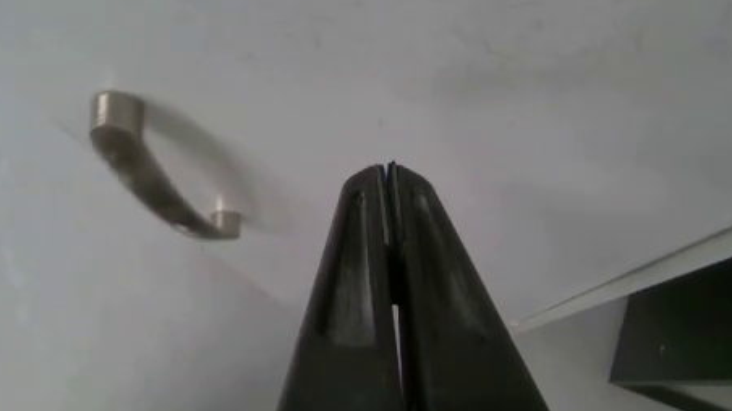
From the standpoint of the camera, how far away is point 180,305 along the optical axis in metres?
0.949

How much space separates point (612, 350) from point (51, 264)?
3.395 ft

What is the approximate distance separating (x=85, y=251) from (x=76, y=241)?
2.8cm

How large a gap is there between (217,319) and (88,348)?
242mm

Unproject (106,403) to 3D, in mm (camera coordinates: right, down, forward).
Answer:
(-458, 349, 898)

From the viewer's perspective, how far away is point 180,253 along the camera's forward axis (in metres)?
0.977

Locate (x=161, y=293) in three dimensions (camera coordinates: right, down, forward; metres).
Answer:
(-0.381, 0.163, 0.957)

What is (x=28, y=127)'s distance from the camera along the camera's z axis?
109.9cm

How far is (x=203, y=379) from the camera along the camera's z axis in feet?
2.962

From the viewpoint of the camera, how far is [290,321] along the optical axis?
36.63 inches

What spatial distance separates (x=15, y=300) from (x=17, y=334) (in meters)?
0.066

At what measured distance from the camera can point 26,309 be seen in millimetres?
956

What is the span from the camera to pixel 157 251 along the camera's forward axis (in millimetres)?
986

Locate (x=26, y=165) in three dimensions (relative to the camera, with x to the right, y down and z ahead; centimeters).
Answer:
(-71.0, -8.3, 106.7)

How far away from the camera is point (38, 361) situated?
36.42 inches

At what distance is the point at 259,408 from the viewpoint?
2.901 ft

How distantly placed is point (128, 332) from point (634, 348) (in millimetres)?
856

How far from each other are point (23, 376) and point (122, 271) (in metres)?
0.250
